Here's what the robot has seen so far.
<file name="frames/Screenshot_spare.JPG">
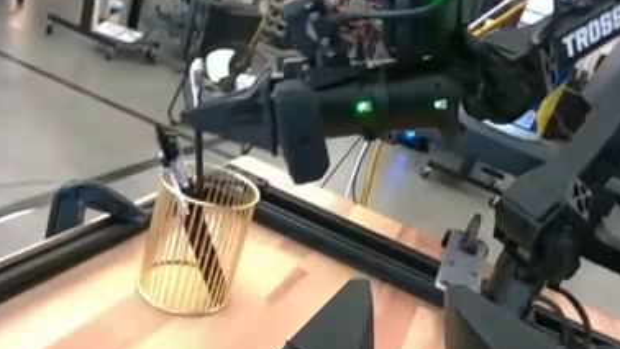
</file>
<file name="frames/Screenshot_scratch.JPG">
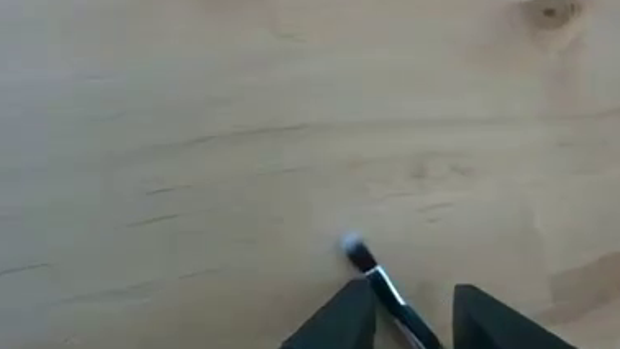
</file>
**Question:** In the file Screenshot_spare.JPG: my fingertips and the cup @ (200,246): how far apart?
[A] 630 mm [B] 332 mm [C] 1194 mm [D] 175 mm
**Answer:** B

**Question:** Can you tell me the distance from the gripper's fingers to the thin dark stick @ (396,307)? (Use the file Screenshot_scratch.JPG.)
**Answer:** 4 mm

